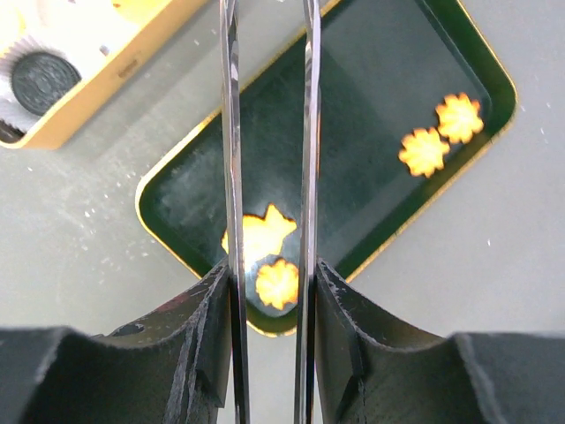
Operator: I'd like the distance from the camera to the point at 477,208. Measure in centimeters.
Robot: 34.1 cm
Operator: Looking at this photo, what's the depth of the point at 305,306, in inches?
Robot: 5.0 in
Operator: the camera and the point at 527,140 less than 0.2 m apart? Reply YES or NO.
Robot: NO
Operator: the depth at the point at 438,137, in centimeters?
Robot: 31.4 cm
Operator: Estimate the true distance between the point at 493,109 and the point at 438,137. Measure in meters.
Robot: 0.061 m
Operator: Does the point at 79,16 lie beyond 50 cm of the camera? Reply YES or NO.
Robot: NO
